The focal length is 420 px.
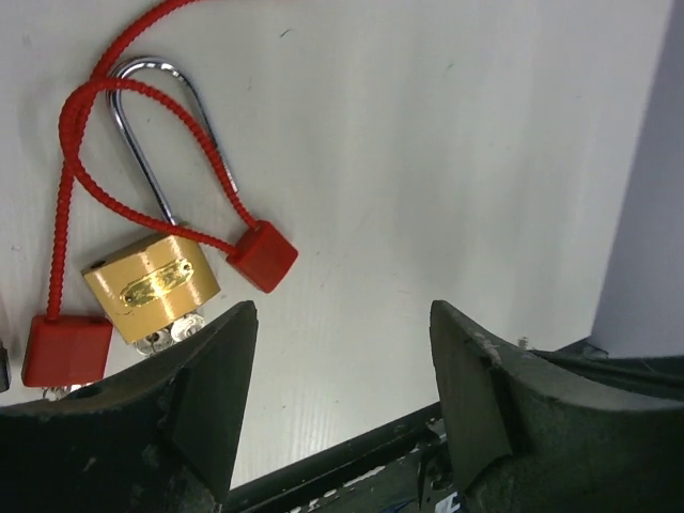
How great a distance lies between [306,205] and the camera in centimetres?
27.6

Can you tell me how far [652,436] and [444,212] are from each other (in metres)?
0.32

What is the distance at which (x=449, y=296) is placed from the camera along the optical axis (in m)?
0.39

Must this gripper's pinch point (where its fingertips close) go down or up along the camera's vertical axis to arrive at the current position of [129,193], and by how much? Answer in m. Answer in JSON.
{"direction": "up", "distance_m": 0.051}

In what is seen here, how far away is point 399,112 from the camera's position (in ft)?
0.99

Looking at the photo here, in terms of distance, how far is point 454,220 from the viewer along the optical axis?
36.6cm

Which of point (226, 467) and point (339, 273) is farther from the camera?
point (339, 273)

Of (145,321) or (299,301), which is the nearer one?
(145,321)

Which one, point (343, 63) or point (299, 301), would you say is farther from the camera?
point (299, 301)

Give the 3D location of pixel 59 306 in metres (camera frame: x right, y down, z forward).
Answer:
(-0.141, 0.025, 0.200)

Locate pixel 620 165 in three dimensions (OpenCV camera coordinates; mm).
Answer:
(344, -115, 523)

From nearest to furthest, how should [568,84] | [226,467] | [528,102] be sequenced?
[226,467]
[528,102]
[568,84]

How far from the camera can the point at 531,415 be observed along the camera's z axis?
6.7 centimetres

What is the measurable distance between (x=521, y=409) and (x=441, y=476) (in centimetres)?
43.6

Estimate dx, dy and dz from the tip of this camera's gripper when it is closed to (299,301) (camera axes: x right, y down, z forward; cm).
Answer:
(-3.2, 1.3, 14.4)

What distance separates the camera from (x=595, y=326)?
0.65m

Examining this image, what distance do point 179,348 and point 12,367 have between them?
0.542 ft

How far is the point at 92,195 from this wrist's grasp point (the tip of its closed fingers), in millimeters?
130

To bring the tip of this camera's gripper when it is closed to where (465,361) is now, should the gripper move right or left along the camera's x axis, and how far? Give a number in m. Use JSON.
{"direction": "right", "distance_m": 0.031}

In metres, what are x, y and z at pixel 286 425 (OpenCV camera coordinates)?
(-0.047, 0.129, 0.316)

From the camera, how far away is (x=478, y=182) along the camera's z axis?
1.218ft

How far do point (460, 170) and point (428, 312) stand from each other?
12.8 centimetres

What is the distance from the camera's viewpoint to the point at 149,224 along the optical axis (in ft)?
0.68

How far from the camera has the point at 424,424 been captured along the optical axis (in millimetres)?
426

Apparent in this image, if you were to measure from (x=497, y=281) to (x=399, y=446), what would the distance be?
0.19 meters

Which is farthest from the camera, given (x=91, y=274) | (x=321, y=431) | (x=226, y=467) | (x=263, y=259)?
(x=321, y=431)

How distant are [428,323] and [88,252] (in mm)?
274
